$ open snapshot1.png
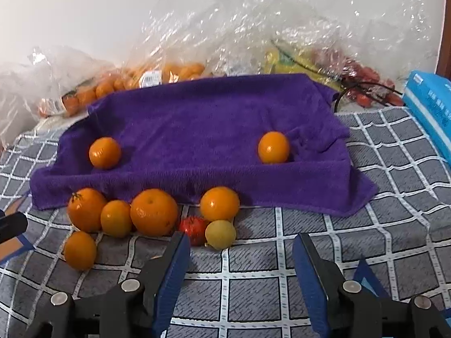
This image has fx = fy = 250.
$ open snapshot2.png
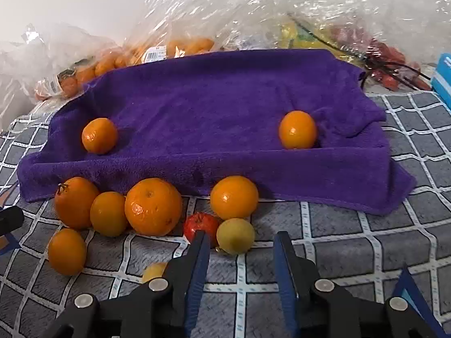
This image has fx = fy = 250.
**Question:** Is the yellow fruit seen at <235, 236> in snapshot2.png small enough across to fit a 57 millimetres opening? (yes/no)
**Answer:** yes

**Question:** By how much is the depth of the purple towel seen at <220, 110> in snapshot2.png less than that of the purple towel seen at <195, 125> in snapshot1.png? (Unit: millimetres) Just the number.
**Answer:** 58

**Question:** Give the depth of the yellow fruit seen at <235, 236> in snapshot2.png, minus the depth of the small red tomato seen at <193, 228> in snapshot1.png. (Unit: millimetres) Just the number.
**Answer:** -46

